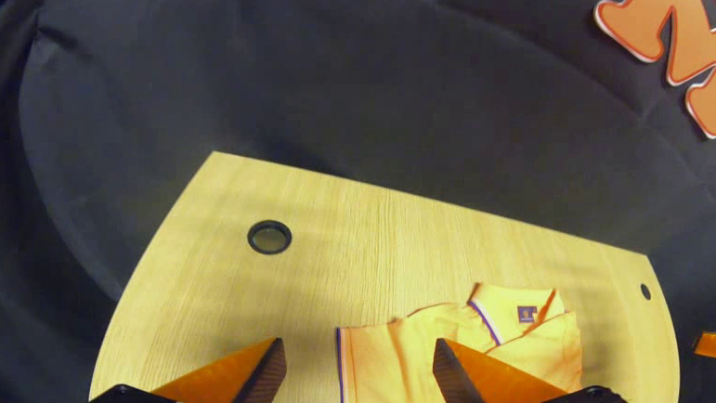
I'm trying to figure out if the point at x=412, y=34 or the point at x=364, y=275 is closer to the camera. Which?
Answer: point at x=412, y=34
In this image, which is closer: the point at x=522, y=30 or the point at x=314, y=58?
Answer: point at x=522, y=30
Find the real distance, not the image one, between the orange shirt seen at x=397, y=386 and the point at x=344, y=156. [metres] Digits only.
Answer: 0.359
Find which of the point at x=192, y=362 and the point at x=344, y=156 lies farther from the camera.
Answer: point at x=344, y=156
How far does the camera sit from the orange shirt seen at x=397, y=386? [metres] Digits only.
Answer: 0.250
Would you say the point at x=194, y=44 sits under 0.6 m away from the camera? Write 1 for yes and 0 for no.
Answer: 1
